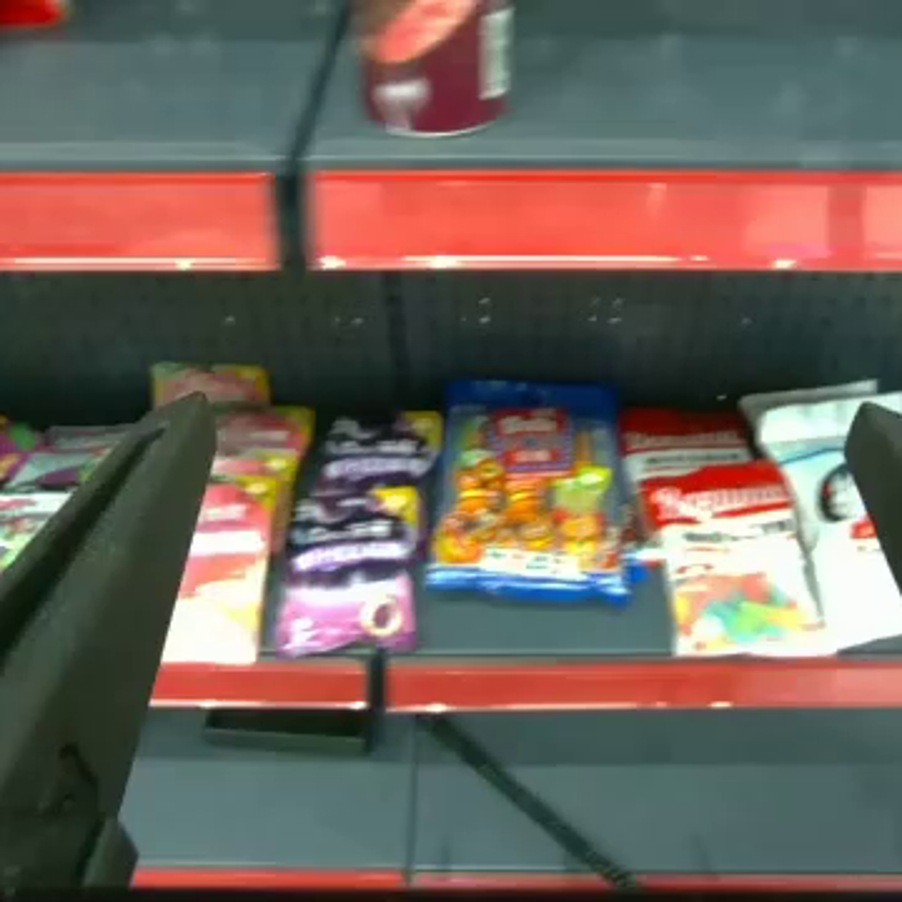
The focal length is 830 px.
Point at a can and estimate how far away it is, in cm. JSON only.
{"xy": [434, 41], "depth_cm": 33.0}
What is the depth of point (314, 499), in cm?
73.6
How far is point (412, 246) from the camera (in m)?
0.348
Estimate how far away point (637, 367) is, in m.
0.801
